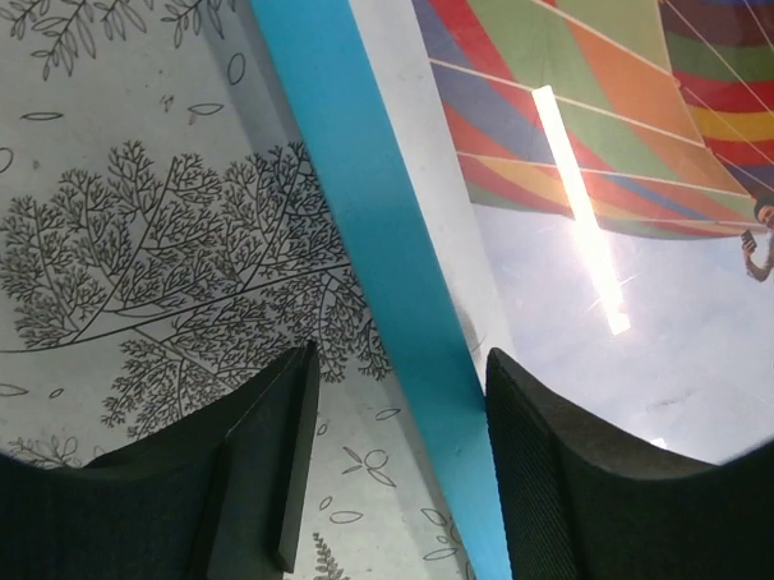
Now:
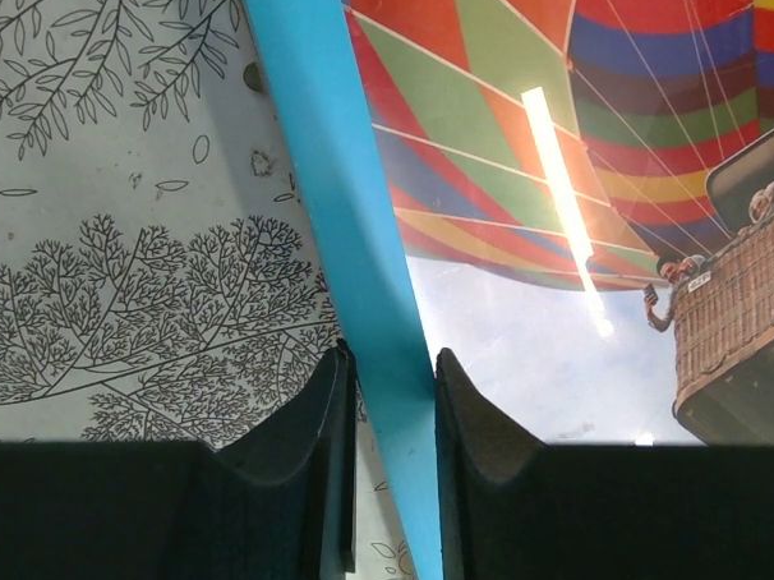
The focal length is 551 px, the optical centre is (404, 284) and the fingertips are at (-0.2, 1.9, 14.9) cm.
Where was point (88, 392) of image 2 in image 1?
[119, 339]
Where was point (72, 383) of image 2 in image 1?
[101, 328]
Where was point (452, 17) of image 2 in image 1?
out of view
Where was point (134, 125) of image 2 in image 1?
[165, 42]
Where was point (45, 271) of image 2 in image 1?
[72, 204]
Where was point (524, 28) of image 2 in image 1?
out of view
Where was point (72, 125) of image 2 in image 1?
[99, 42]
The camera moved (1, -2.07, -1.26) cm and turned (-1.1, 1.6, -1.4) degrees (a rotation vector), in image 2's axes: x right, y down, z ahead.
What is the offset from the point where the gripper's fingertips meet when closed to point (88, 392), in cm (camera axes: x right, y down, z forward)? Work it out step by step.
Same point in image 1: (119, 339)
Lens distortion: small
Without the rotation = (119, 339) rotated by (1.1, -1.6, 1.4) degrees = (99, 322)
Parallax in y = 322 - 392 = -70 px
Pixels from centre = 322 - 284 = 38 px
Depth = (focal length · move down - pixels from centre · move ahead) / parallax = (551 · (-2.07) - 38 · (-1.26)) / (-70) = (-1140.57 - (-47.88)) / (-70) = -1092.69 / (-70) = 15.6 cm
Right of the camera ≈ -9.1 cm
Down from the camera ≈ 3.1 cm
Offset = (right, down, depth) - fingertips = (-9.1, 3.1, 15.6) - (-0.2, 1.9, 14.9) = (-8.9, 1.2, 0.7) cm
If I closed now, would that point be between the fingertips? no
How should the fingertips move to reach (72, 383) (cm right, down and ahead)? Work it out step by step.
Same point in image 1: (101, 328)
Lens distortion: small
Without the rotation = (101, 328) rotated by (1.1, -1.6, 1.4) degrees = (80, 310)
Parallax in y = 310 - 383 = -73 px
Pixels from centre = 310 - 284 = 26 px
Depth = (focal length · move down - pixels from centre · move ahead) / parallax = (551 · (-2.07) - 26 · (-1.26)) / (-73) = (-1140.57 - (-32.76)) / (-73) = -1107.81 / (-73) = 15.2 cm
Right of the camera ≈ -9.3 cm
Down from the camera ≈ 2.8 cm
Offset = (right, down, depth) - fingertips = (-9.3, 2.8, 15.2) - (-0.2, 1.9, 14.9) = (-9.1, 0.9, 0.3) cm
If I closed now, would that point be between the fingertips? no
